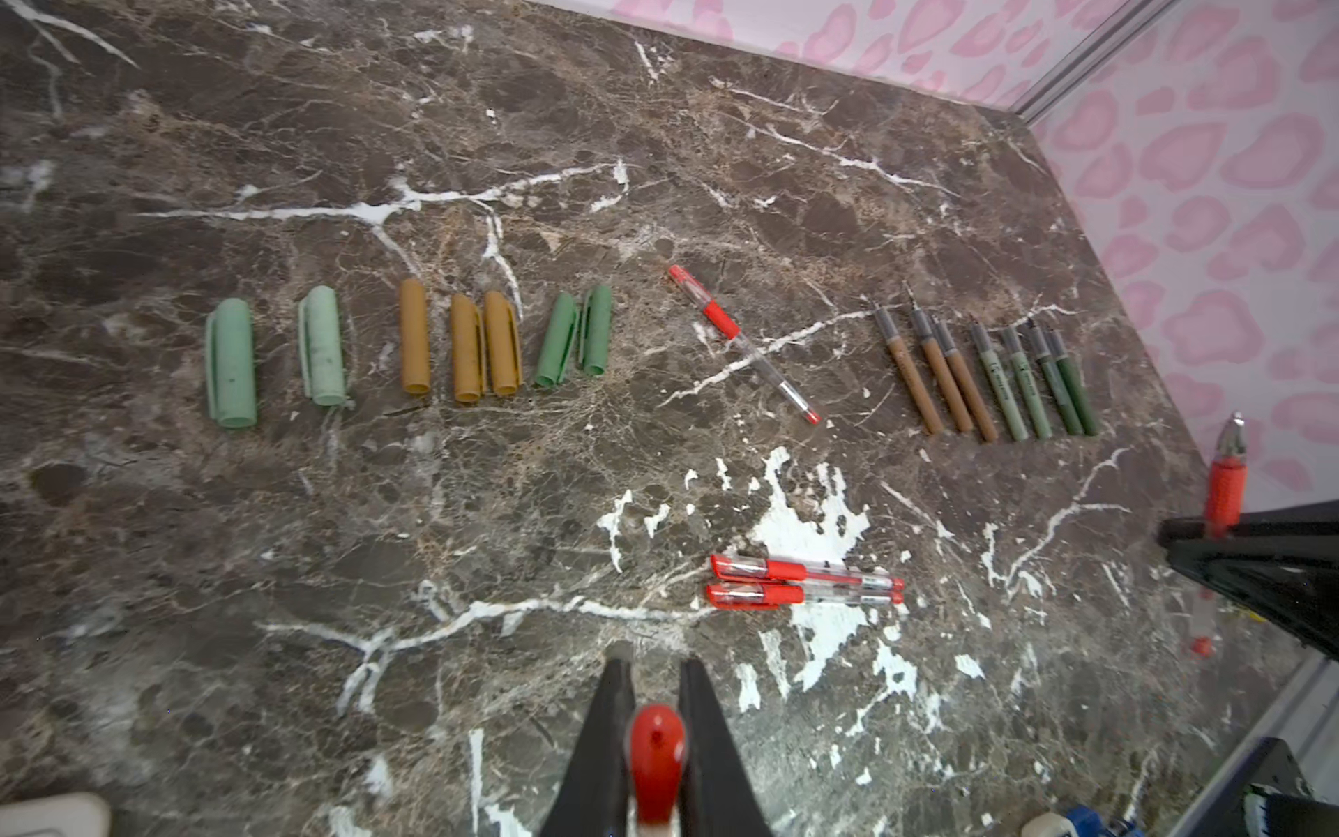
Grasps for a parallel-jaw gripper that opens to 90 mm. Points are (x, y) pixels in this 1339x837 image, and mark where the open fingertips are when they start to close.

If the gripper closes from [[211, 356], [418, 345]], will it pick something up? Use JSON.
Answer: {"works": false, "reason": "blocked"}

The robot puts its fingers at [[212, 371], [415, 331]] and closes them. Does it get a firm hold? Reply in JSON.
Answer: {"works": false, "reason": "blocked"}

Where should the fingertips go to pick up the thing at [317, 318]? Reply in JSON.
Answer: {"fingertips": [[311, 270], [334, 436]]}

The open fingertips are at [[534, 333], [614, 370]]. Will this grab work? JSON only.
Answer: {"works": true}

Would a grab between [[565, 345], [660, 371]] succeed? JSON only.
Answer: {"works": false, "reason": "finger_hits_object"}

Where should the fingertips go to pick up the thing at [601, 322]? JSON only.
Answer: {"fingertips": [[529, 322], [621, 349]]}

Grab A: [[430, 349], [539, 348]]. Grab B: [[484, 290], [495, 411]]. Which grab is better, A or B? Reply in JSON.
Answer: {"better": "B", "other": "blocked"}

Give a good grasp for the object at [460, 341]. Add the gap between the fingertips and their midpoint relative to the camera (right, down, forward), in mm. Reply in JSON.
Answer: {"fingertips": [[478, 278], [493, 426]], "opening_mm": 89, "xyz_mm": [-97, -37, 271]}

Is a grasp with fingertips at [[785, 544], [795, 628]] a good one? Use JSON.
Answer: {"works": true}

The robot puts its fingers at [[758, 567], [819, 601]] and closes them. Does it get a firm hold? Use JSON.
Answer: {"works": false, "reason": "too_narrow"}

